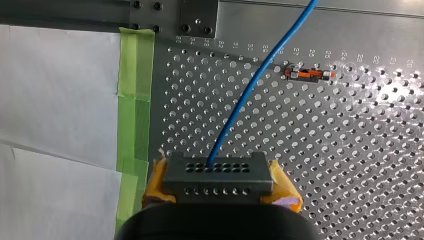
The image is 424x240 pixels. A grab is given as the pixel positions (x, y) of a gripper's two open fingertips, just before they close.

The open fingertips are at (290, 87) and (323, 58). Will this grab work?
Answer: No

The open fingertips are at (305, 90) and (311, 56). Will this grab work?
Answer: Yes

